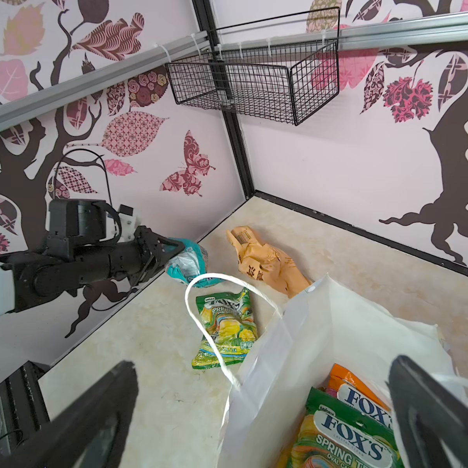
> Where should a highlight box go to cover the orange packet at (347,387), right or left?
A. left B. right
B
> To line up the gripper with the orange packet at (347,387), which way, right or left, should the orange packet at (347,387) be moved in the camera's view?
A. left B. right
A
